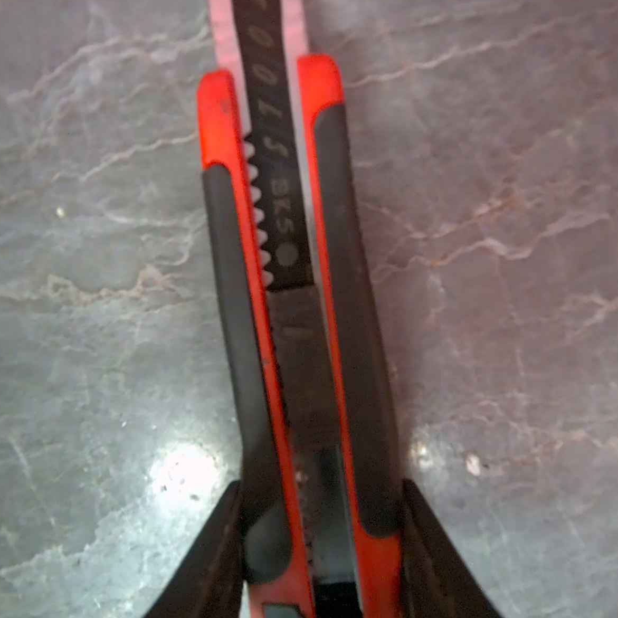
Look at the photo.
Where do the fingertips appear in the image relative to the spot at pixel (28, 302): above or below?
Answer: below
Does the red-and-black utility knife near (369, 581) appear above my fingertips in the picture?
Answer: no
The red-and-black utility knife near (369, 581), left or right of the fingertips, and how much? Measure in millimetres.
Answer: right by 12 mm
